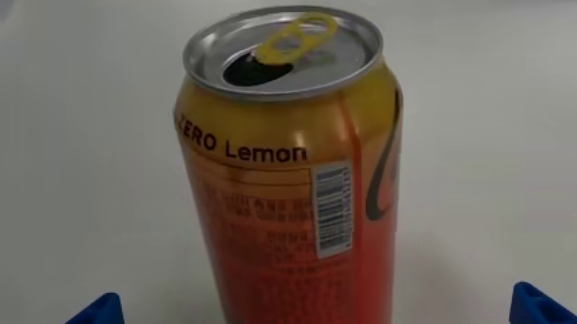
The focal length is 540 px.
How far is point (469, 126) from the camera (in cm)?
32.5
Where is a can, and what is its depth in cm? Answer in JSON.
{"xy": [291, 149], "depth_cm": 12.9}
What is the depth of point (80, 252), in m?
0.248
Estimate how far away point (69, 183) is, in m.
0.291
